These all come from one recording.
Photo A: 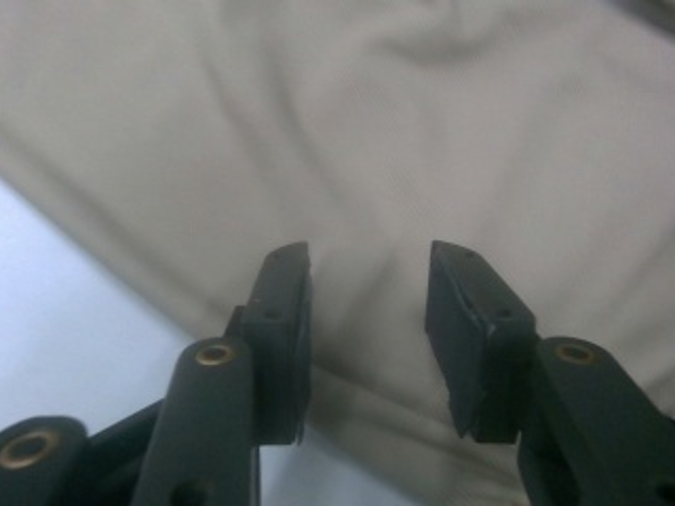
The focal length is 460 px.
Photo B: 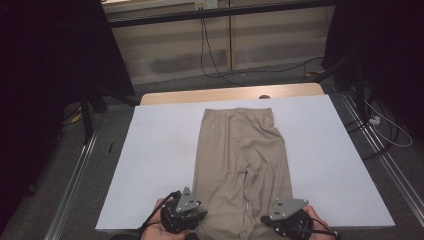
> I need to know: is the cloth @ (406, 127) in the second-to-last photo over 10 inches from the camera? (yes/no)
No
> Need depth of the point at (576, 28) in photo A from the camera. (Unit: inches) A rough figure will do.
~6 inches
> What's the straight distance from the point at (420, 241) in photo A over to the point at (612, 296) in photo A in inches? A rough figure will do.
~2 inches
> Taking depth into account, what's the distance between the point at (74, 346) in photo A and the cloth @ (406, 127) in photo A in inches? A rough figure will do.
~4 inches
